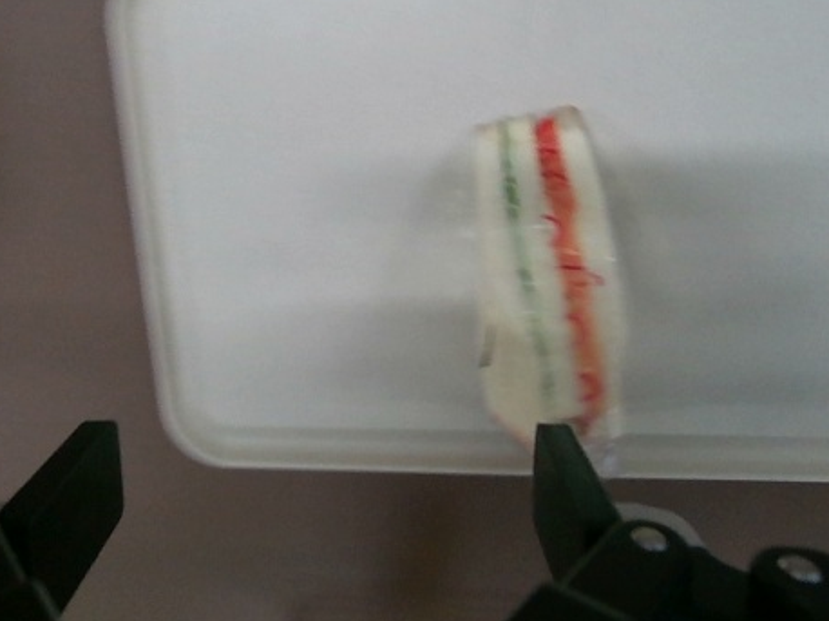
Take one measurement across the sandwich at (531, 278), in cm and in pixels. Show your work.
Physical span ≈ 6.0 cm
Edges: (477, 282), (620, 274)
Span in pixels = √((620 - 477)² + (282 - 274)²) = 143 px
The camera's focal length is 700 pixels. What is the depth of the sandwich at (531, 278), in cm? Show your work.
Distance from the camera = focal length · physical span / span in pixels = 700 · 6.0 / 143 = 29.4 cm
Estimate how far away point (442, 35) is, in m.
0.321
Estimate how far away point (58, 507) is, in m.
0.119
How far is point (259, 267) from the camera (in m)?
0.359
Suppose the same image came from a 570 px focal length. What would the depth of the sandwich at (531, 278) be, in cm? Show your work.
Distance from the camera = focal length · physical span / span in pixels = 570 · 6.0 / 143 = 23.9 cm
